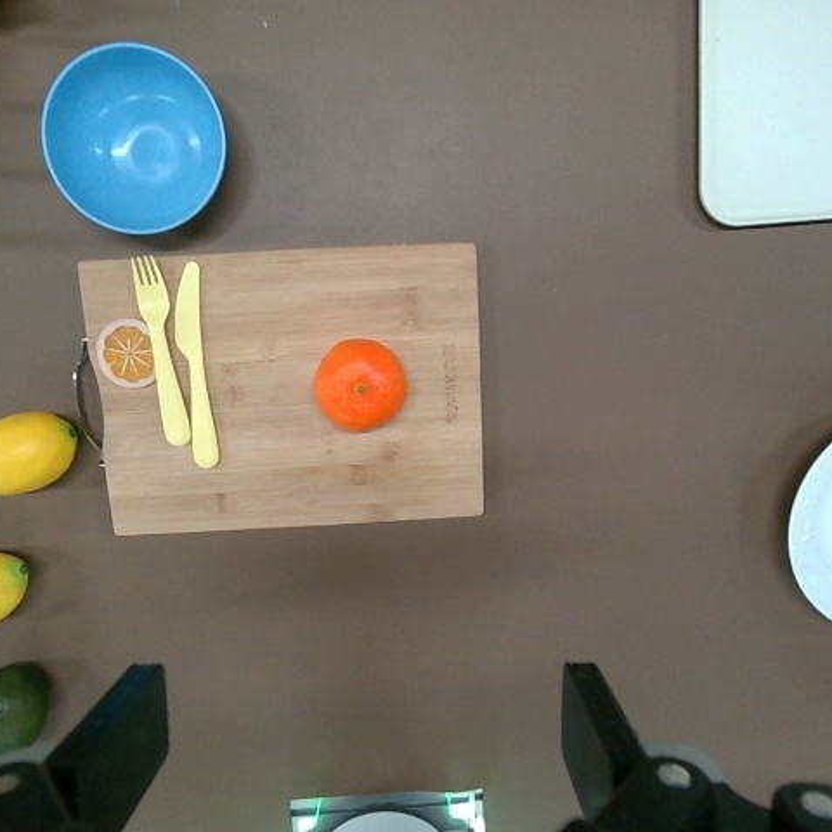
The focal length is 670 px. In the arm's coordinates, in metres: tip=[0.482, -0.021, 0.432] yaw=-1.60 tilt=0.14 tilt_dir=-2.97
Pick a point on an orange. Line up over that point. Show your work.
Orange: pixel (361, 383)
Where the gripper would land: (382, 399)
Error right in the image ≈ -0.015 m
Error up in the image ≈ 0.014 m
Image right, in the arm's axes = (cos(yaw), sin(yaw)) = (cos(-1.60), sin(-1.60)) = (-0.029, -1.000)
Image up, in the arm's axes = (-sin(yaw), cos(yaw)) = (1.000, -0.029)
Move = error right · image right + error up · image up = -0.015 · (-0.029, -1.000) + 0.014 · (1.000, -0.029) = (0.014, 0.015) m
Goal = tip + move = (0.482, -0.021) + (0.014, 0.015) = (0.496, -0.006) m
Distance to move = √(0.014² + 0.015²) = 0.021 m
Lined up already (within 0.02 m)? 0.021 ≥ 0.02, so no
